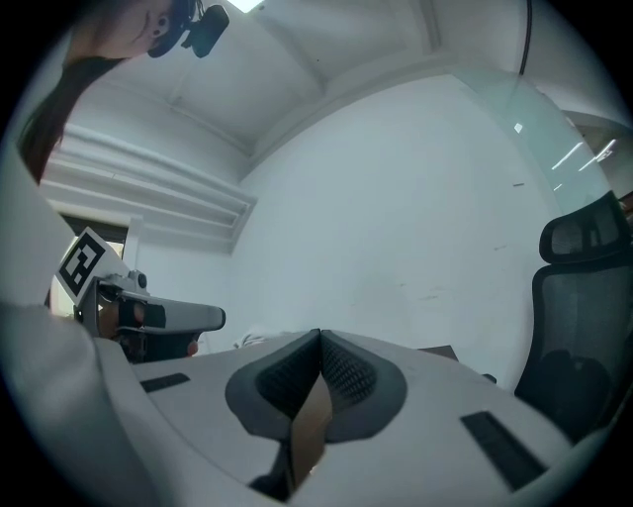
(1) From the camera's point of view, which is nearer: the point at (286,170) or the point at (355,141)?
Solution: the point at (355,141)
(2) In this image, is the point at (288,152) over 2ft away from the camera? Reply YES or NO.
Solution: YES
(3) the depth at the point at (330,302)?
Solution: approx. 2.9ft
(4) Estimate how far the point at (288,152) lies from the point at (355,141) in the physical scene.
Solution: approx. 2.6ft
